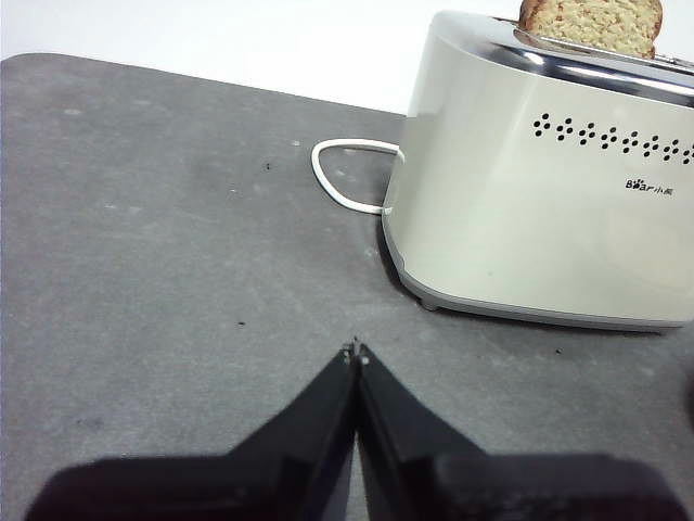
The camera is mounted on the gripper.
Find how much deeper pixel <47, 250> is than pixel <303, 435> in this image.
Answer:
0.254 m
I need to know which of pixel <551, 327> and pixel <181, 409> is farther from the camera.
Answer:
pixel <551, 327>
Looking at this photo, would you say pixel <333, 224> is nearer to the camera than pixel <659, 393>? (yes/no)
Answer:
no
